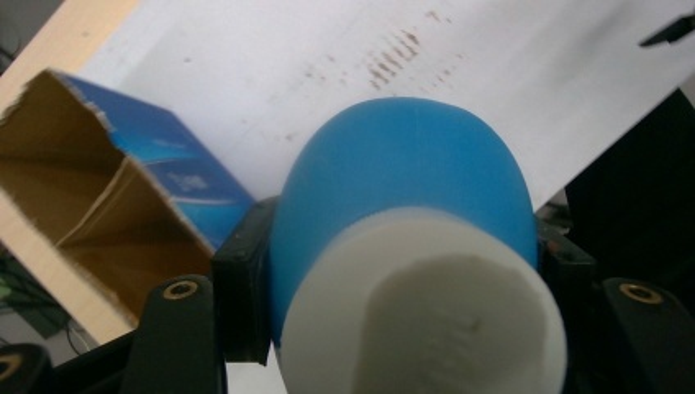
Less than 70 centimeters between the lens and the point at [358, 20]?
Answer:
Yes.
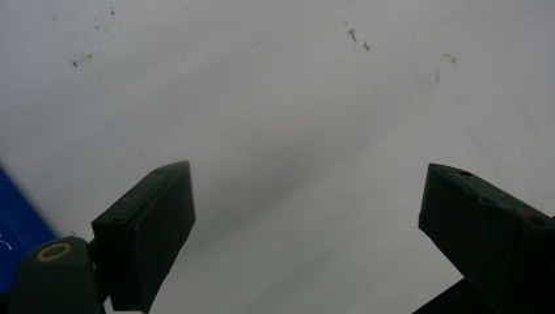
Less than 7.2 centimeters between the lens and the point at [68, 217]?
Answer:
No.
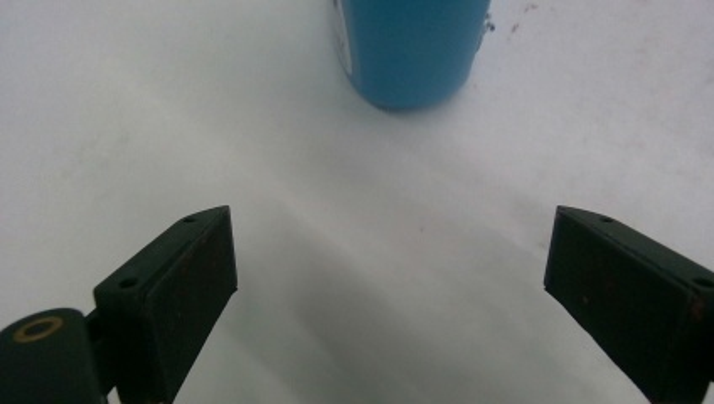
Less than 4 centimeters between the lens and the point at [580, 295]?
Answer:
No.
